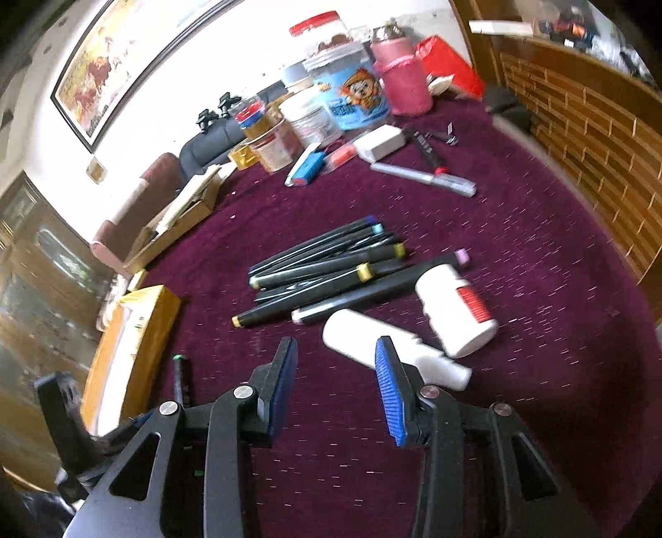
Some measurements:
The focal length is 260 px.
- distance camera the spot at pixel (352, 225)
Answer in cm. Digits only.
= 24.3
- What depth does the camera see the spot at pixel (300, 362) at? Answer in cm. Digits only.
= 20.0
- Checking: how far is the spot at pixel (310, 420) from my camera right now? Answer in cm. Digits only.
= 16.7
- Does the gap between the lens and the spot at pixel (296, 492) exceed 5 centimeters?
= yes
- Camera-to-spot at pixel (197, 262) range? Answer in cm. Digits only.
= 38.8
